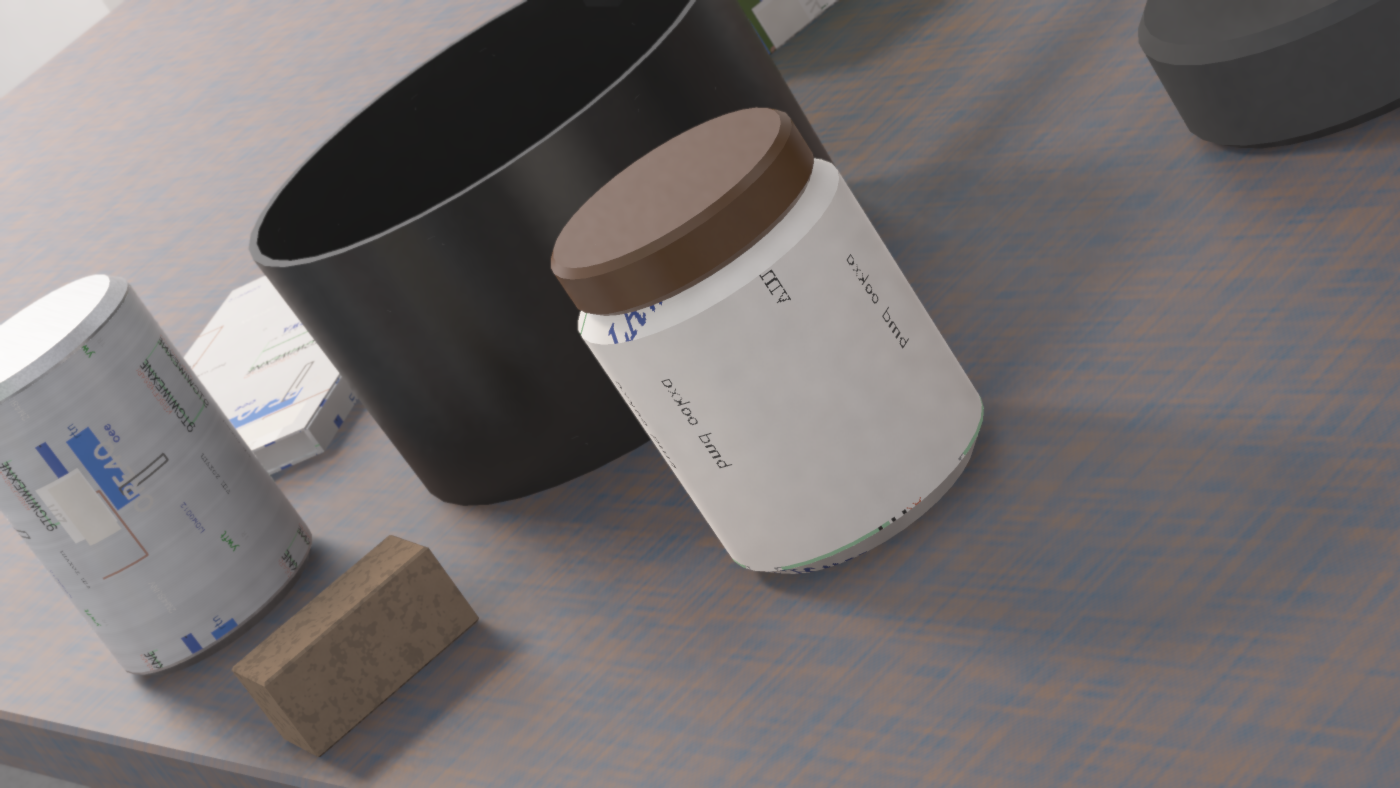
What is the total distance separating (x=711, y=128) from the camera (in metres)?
0.828

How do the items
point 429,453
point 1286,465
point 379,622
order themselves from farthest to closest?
point 429,453 > point 379,622 > point 1286,465

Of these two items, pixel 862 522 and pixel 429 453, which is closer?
pixel 862 522

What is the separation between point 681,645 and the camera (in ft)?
2.722

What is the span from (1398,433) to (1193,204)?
177mm

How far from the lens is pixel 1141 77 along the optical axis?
98.2 centimetres

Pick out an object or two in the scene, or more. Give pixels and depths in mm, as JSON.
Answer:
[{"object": "can", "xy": [137, 482], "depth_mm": 987}, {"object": "box", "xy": [355, 644], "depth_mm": 899}]

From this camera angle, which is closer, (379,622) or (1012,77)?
(379,622)

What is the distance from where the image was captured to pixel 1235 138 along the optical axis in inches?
34.90

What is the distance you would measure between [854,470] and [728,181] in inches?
3.09

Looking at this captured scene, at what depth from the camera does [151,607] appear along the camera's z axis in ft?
3.282

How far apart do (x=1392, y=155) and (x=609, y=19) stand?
317mm

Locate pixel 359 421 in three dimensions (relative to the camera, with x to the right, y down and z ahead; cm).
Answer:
(-11.8, 1.0, 112.2)

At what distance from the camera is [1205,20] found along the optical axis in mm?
889

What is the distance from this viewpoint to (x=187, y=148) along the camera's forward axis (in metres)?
1.629

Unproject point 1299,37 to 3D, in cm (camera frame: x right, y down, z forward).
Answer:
(15.8, -9.4, 85.2)

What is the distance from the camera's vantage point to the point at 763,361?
78.7 cm

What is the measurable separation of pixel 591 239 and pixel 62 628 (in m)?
0.381
